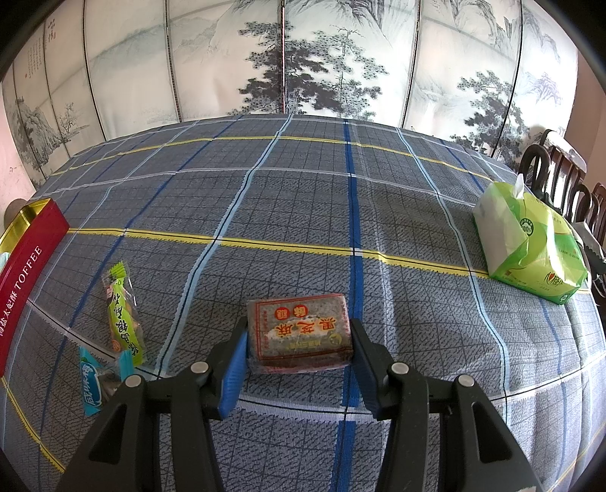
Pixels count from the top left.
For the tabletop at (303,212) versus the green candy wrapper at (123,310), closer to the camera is the green candy wrapper.
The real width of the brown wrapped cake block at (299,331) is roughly 4.7 cm.
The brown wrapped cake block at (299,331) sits 10.3 cm from the camera.
